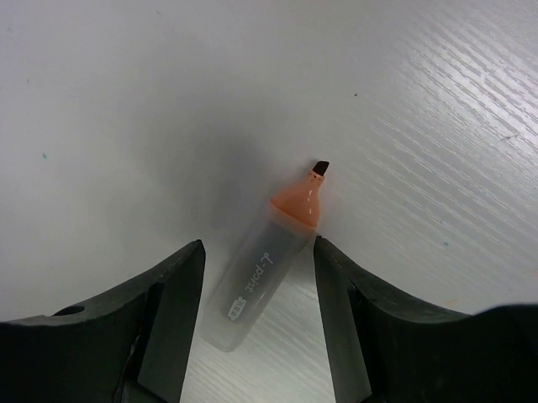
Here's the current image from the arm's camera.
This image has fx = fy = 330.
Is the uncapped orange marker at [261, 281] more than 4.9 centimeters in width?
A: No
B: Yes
A: No
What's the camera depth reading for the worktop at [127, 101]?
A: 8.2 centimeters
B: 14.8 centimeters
B: 14.8 centimeters
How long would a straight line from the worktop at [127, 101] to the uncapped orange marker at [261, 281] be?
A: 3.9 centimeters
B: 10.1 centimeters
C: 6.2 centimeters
B: 10.1 centimeters
